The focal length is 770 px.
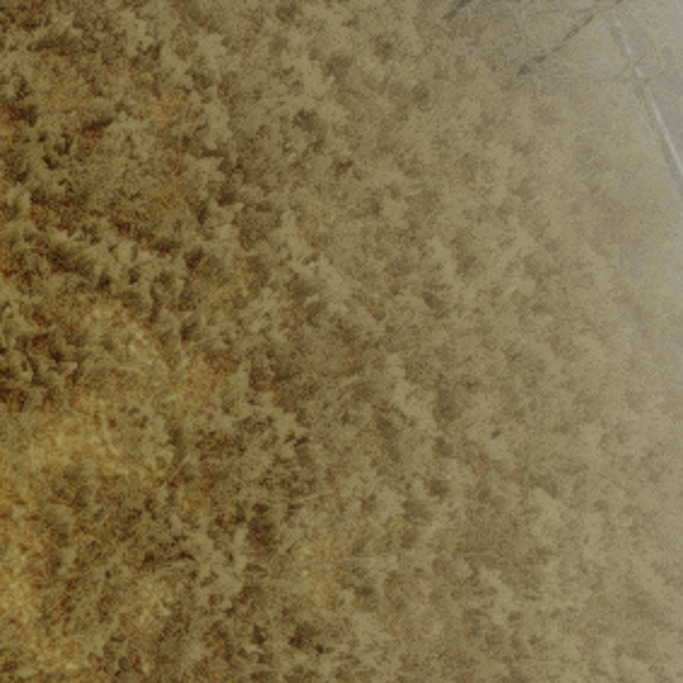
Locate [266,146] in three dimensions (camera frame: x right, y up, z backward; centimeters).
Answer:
(-71, 186, -702)

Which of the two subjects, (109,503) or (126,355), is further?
(126,355)

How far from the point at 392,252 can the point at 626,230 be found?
15.4ft

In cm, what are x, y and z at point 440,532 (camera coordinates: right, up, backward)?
(88, -164, -750)

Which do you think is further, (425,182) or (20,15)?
(425,182)

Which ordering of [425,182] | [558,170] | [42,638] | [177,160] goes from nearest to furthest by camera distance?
[42,638] → [177,160] → [425,182] → [558,170]

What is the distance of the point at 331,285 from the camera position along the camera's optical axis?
24.0ft

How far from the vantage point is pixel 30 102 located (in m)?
5.90

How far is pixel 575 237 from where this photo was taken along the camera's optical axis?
1046 cm

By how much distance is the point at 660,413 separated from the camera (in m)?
10.4

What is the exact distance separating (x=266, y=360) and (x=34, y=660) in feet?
8.84

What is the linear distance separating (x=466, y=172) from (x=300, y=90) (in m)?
3.04

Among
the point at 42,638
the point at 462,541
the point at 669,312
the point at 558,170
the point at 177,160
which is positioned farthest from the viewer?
the point at 669,312

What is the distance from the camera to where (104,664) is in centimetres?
542

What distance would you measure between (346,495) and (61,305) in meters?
2.79

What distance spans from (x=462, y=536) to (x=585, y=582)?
1.58 metres

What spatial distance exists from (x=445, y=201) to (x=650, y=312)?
4.32 meters

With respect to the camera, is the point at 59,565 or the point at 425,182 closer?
the point at 59,565

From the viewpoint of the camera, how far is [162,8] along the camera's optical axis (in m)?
7.23

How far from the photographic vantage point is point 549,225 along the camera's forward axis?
10639 millimetres

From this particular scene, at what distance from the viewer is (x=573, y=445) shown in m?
8.68

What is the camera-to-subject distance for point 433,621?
740cm

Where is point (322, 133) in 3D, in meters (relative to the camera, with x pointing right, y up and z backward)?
(-0.22, 2.28, -8.09)
